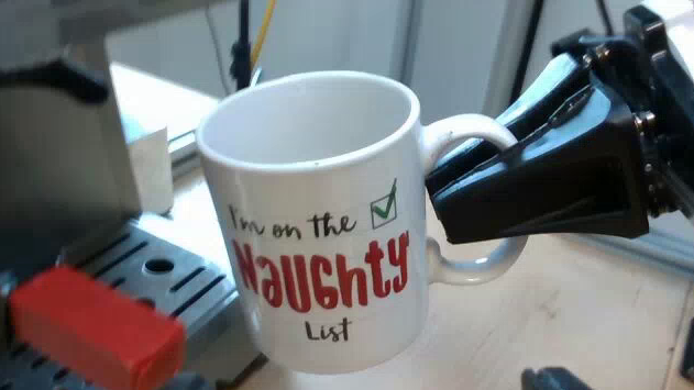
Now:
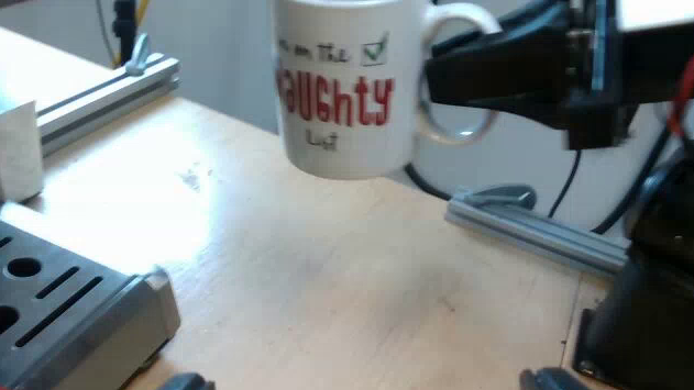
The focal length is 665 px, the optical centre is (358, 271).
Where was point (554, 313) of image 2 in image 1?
[661, 321]
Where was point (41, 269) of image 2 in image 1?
[173, 268]
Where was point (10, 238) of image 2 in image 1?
[146, 243]
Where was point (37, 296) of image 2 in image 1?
[171, 289]
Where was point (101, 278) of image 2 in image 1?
[224, 276]
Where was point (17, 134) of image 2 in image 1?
[152, 158]
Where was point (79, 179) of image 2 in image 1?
[203, 198]
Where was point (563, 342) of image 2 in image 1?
[671, 349]
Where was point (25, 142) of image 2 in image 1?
[159, 165]
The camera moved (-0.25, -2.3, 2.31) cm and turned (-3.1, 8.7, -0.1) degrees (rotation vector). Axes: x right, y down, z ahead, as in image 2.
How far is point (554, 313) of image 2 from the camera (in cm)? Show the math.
Match in image 1: (661, 321)
Lens distortion: small
With the camera's turn undone = (661, 321) rotated by (3.1, -8.7, 0.1) degrees = (545, 284)
Disparity in y = 284 - 313 = -29 px
Pixels from centre = 284 - 271 = 13 px
Depth = (focal length · move down - pixels from centre · move ahead) / disparity = (665 · (-2.3) - 13 · 2.31) / (-29) = (-1529.5 - 30.03) / (-29) = -1559.53 / (-29) = 53.8 cm
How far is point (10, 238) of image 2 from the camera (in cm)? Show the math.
Match in image 1: (146, 243)
Lens distortion: small
With the camera's turn undone = (146, 243) rotated by (3.1, -8.7, 0.1) degrees = (27, 203)
Disparity in y = 203 - 238 = -35 px
Pixels from centre = 203 - 271 = -68 px
Depth = (focal length · move down - pixels from centre · move ahead) / disparity = (665 · (-2.3) - (-68) · 2.31) / (-35) = (-1529.5 - (-157.08)) / (-35) = -1372.42 / (-35) = 39.2 cm
